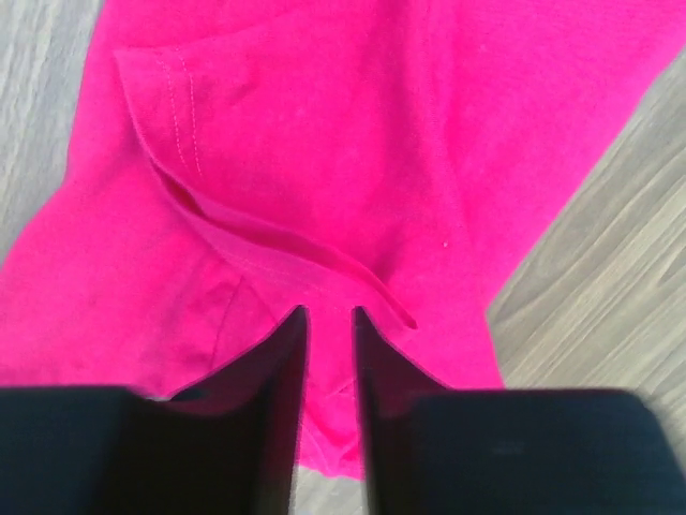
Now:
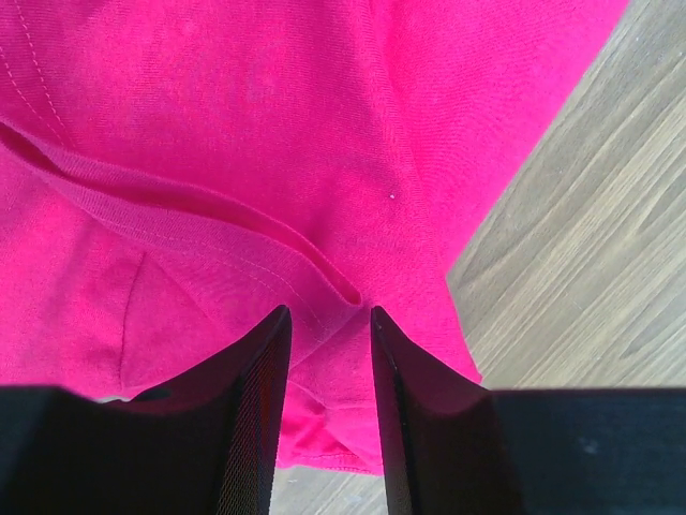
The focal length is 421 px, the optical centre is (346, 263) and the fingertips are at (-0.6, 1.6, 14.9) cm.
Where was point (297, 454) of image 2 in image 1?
[343, 465]
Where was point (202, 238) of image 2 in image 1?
[287, 269]
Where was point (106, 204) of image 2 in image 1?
[223, 238]
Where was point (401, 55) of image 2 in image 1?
[457, 136]
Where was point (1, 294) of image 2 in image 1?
[134, 304]
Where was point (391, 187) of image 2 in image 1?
[445, 236]
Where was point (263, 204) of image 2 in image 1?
[339, 244]
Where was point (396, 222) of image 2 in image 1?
[446, 265]
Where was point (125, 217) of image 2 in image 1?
[235, 249]
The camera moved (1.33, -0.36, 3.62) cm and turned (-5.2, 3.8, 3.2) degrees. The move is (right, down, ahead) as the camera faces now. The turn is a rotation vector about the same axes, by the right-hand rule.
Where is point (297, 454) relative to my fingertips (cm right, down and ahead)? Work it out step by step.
Same point in image 1: (343, 465)
Lens distortion: small
With the camera's turn undone = (343, 465) rotated by (5.2, -3.8, -3.2) degrees = (326, 421)
Disparity in y = 421 - 454 = -33 px
Pixels from centre = 421 - 263 = 158 px
Depth = (focal length × move down - pixels from centre × move ahead) / disparity = (421 × (-0.36) - 158 × 3.62) / (-33) = (-151.56 - 571.96) / (-33) = -723.52 / (-33) = 21.9 cm
Right of the camera = (x - centre x) × depth / focal length = (297 - 346) × 21.9 / 421 = -2.5 cm
Down from the camera = (y - centre y) × depth / focal length = (454 - 263) × 21.9 / 421 = 9.9 cm
Offset = (right, down, depth) - fingertips = (-2.5, 9.9, 21.9) - (-0.6, 1.6, 14.9) = (-1.9, 8.3, 7.0) cm
Between the fingers? no
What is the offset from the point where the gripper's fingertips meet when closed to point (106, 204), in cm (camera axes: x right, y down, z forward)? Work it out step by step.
Same point in image 1: (223, 238)
Lens distortion: small
With the camera's turn undone = (223, 238) rotated by (5.2, -3.8, -3.2) degrees = (188, 206)
Disparity in x = 188 - 106 = 82 px
Pixels from centre = 188 - 346 = -158 px
Depth = (focal length × move right - pixels from centre × move ahead) / disparity = (421 × 1.33 - (-158) × 3.62) / 82 = (559.93 - (-571.96)) / 82 = 1131.89 / 82 = 13.8 cm
Right of the camera = (x - centre x) × depth / focal length = (106 - 346) × 13.8 / 421 = -7.9 cm
Down from the camera = (y - centre y) × depth / focal length = (204 - 263) × 13.8 / 421 = -1.9 cm
Offset = (right, down, depth) - fingertips = (-7.9, -1.9, 13.8) - (-0.6, 1.6, 14.9) = (-7.3, -3.5, -1.1) cm
Between the fingers? no
